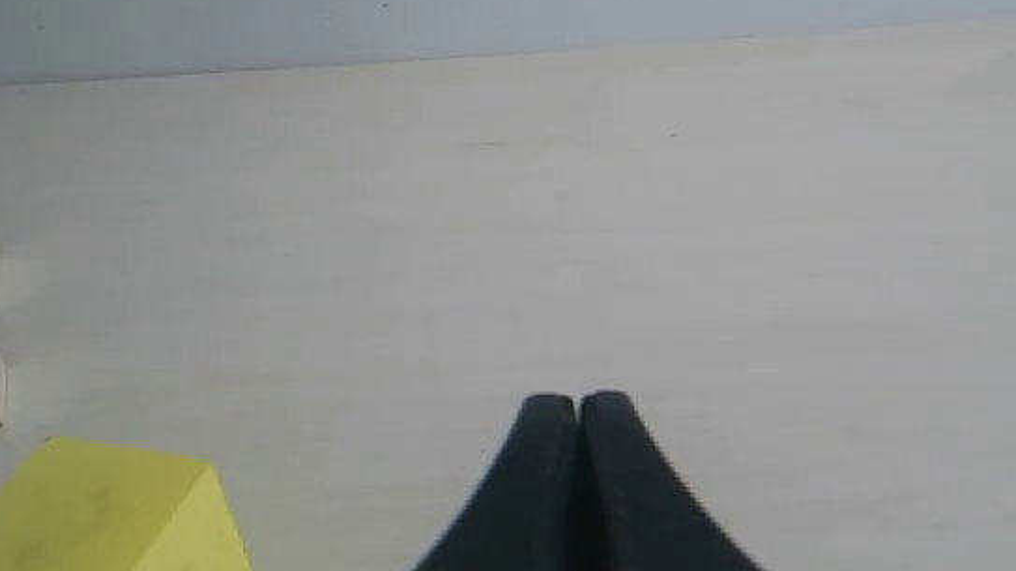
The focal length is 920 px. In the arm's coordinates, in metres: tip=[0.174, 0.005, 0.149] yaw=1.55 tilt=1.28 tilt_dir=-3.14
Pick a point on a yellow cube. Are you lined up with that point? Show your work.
Yellow cube: at (101, 551)
Going straight down, the gripper lands: below the picture
Offset right in the picture: about -0.136 m
Offset up in the picture: about 0.073 m
Picture right, in the arm's axes = (cos(yaw), sin(yaw)) = (cos(1.55), sin(1.55)) = (0.021, 1.000)
Picture up, in the arm's axes = (-sin(yaw), cos(yaw)) = (-1.000, 0.021)
Move = offset right * picture right + offset up * picture up = -0.136 * (0.021, 1.000) + 0.073 * (-1.000, 0.021) = (-0.076, -0.134) m
Target = tip + move = (0.174, 0.005) + (-0.076, -0.134) = (0.098, -0.129) m
Length of the move = sqrt((-0.076)^2 + (-0.134)^2) = 0.154 m
Lined up (within 0.02 m)? 0.154 >= 0.02, so no
